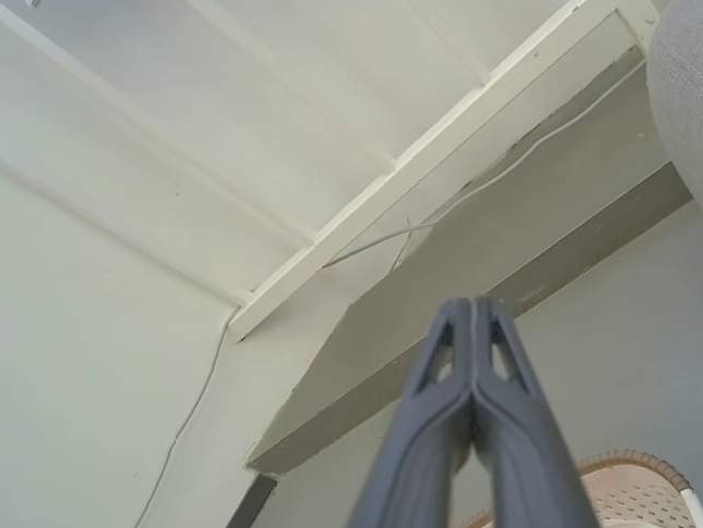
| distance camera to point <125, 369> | 94.7cm |
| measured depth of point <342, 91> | 94.0cm |
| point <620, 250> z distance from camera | 65.8cm |
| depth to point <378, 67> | 90.5cm |
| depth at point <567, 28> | 63.0cm |
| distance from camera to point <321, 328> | 108.7cm |
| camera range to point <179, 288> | 97.8cm |
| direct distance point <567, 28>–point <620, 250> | 29.4cm |
